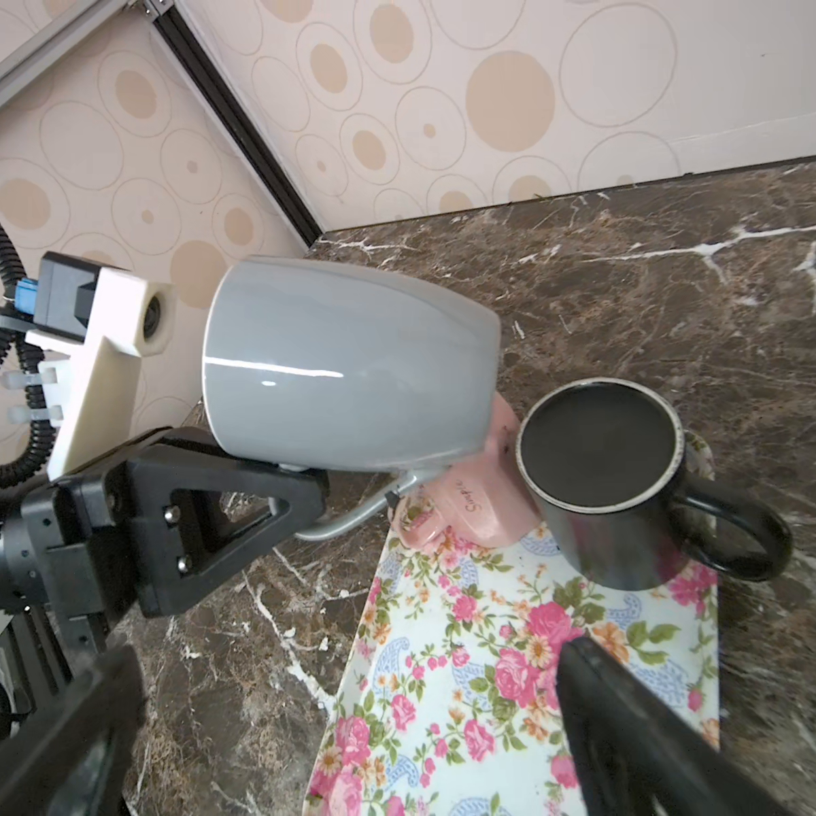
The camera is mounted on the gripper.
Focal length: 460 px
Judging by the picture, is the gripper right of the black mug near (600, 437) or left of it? left
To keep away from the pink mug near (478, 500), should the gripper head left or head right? left
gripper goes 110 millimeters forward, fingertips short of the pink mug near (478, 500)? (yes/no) yes
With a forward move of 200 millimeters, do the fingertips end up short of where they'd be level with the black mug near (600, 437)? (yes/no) no
